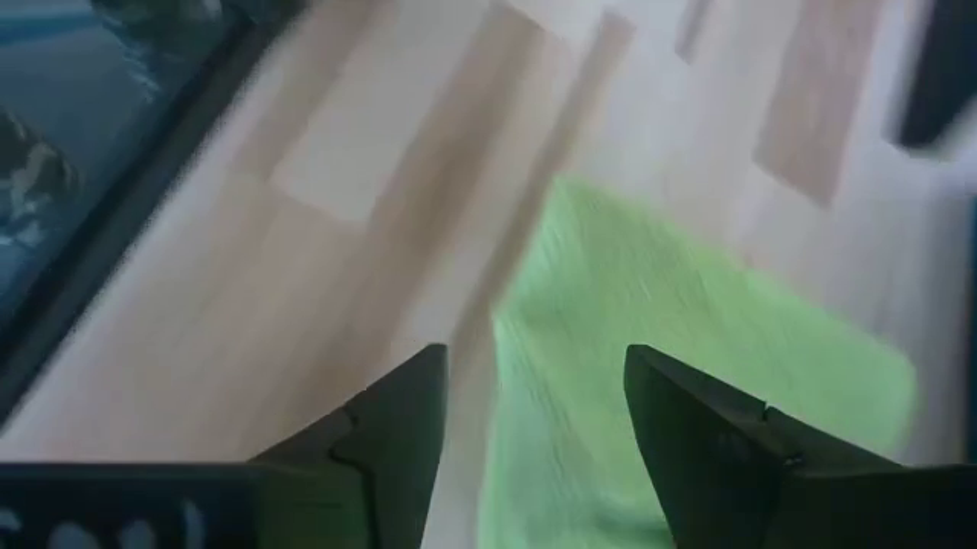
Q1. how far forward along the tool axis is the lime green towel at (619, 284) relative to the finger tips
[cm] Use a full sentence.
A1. Projected onto the approach axis, the distance from the fingertips to the lime green towel at (619, 284) comes to 8.0cm.

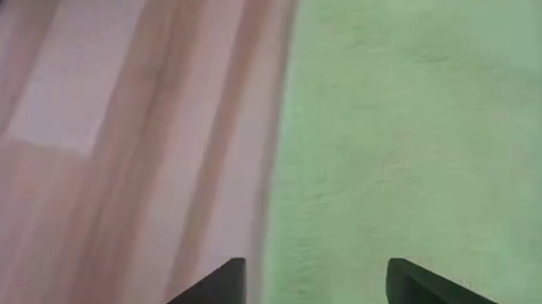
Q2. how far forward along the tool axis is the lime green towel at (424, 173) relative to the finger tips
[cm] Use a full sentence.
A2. Projected onto the approach axis, the distance from the fingertips to the lime green towel at (424, 173) comes to 8.4cm.

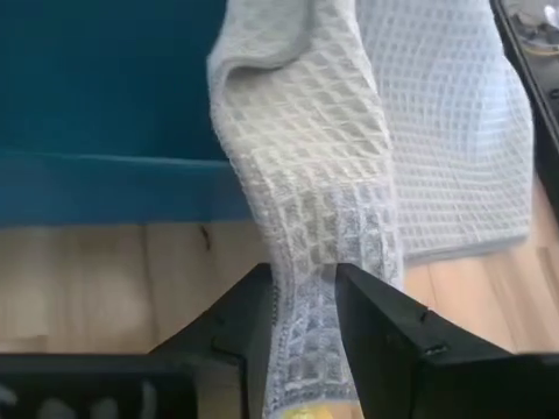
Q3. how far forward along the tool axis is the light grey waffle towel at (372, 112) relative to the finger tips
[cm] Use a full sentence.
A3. Projected onto the approach axis, the distance from the fingertips to the light grey waffle towel at (372, 112) comes to 2.5cm.

